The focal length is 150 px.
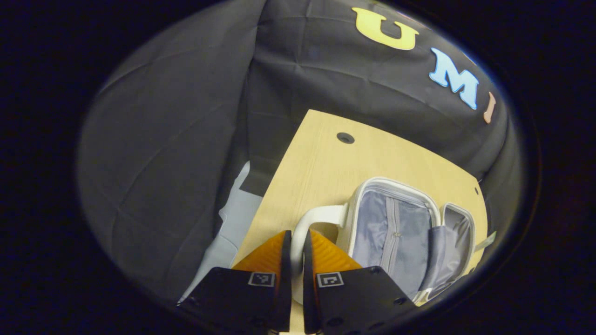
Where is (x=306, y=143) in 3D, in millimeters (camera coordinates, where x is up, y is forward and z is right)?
(97, 466, 27)

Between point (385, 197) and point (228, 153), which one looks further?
point (228, 153)

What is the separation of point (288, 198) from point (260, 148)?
0.984 meters

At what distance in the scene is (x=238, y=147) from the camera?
110.1 centimetres

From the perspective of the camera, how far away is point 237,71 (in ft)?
2.187

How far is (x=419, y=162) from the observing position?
484 mm

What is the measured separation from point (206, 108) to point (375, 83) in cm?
89.0

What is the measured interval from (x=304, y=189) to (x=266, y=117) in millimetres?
833

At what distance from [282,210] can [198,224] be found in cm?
88.2

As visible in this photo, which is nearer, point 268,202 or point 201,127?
point 268,202

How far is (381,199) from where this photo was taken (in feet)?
0.868

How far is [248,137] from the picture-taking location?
1162 millimetres

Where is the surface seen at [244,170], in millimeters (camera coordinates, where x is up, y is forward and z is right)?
(-7, 1346, -505)

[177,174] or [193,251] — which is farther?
[193,251]

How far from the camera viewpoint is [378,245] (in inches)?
8.70

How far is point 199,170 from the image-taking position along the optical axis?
728 mm

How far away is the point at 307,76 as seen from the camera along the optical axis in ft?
2.207

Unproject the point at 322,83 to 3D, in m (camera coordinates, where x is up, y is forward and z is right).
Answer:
(0.541, 0.677, 0.133)

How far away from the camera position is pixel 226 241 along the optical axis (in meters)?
0.924

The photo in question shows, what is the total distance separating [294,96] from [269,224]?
81.8 centimetres

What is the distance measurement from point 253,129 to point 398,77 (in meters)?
1.080

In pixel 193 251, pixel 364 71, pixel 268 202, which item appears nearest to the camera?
pixel 268 202

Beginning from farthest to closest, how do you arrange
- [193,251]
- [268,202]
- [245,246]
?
[193,251] → [268,202] → [245,246]
